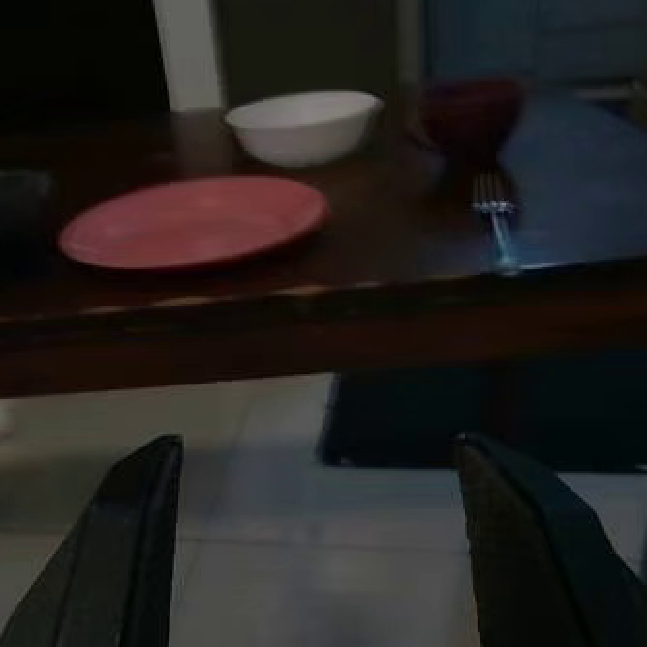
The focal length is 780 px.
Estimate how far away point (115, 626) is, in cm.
7.2
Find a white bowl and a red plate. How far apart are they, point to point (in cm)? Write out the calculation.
White bowl: at (316, 124), depth ≈ 70.8 cm
Red plate: at (208, 212), depth ≈ 65.2 cm
Difference in the image plane ≈ 13.2 cm
Depth difference = 70.8 - 65.2 = 5.6 cm
Straight-line distance = √(difference in the image plane² + depth difference²) = √(13.2² + 5.6²) = 14.3 cm
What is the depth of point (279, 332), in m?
0.494
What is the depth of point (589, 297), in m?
0.469
